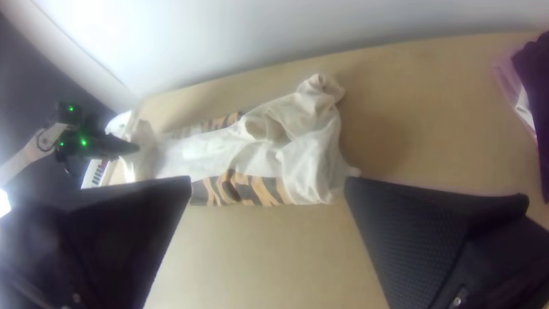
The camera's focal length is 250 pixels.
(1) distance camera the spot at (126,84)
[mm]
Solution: ~1063mm
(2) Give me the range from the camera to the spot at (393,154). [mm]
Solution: ~315mm
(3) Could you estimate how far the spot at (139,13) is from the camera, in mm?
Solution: ~592mm
